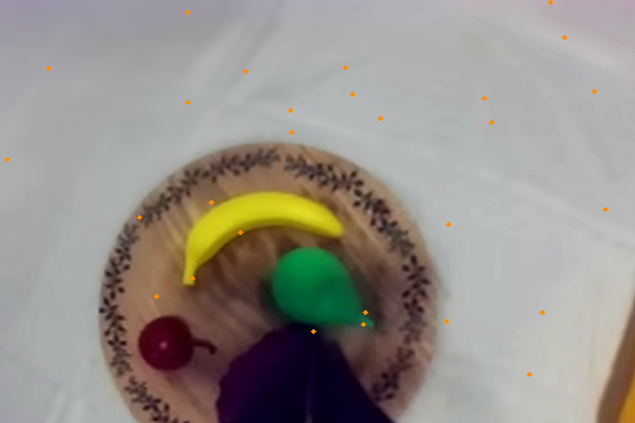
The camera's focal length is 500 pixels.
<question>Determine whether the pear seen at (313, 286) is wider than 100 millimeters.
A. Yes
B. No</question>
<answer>B. No</answer>
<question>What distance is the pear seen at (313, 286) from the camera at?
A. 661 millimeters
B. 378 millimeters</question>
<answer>B. 378 millimeters</answer>
